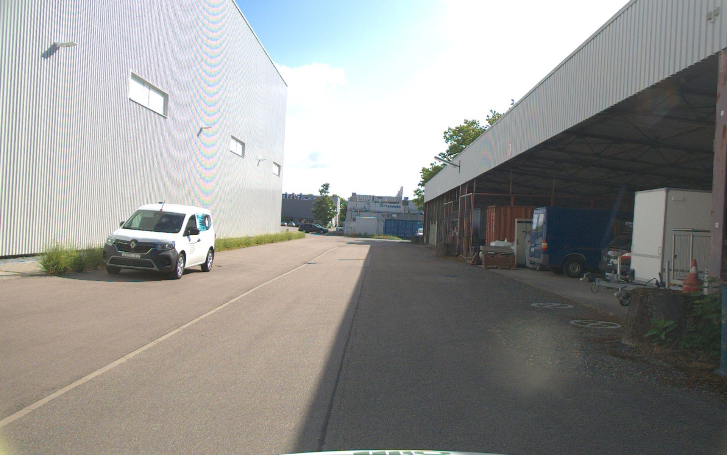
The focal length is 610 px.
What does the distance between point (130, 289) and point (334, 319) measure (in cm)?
521

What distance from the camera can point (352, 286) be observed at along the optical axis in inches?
609

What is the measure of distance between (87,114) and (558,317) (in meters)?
16.4

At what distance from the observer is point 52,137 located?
59.0ft

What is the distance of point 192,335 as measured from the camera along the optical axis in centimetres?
863

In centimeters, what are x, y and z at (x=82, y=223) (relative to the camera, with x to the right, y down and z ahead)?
(-945, -1, 2013)

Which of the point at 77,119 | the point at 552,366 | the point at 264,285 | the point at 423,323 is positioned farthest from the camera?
the point at 77,119

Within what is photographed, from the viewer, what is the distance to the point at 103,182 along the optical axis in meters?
21.4

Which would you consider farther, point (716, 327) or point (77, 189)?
point (77, 189)

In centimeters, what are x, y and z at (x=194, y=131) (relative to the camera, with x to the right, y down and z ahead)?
(-909, -458, 3184)

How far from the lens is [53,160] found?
18.1 metres

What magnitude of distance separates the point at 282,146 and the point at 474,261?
36973 millimetres

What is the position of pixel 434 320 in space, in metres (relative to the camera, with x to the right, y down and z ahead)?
(1.08, 1.54, 10.18)

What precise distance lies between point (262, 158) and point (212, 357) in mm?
44295

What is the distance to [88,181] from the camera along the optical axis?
2035 centimetres

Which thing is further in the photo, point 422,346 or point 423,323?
point 423,323

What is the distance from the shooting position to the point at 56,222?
18474 mm

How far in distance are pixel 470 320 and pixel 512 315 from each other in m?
1.11

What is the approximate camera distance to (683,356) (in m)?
7.41

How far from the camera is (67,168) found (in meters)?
19.0

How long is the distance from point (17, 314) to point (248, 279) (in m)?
7.91

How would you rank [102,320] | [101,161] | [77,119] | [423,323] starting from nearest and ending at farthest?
[102,320], [423,323], [77,119], [101,161]

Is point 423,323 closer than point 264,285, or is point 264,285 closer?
point 423,323
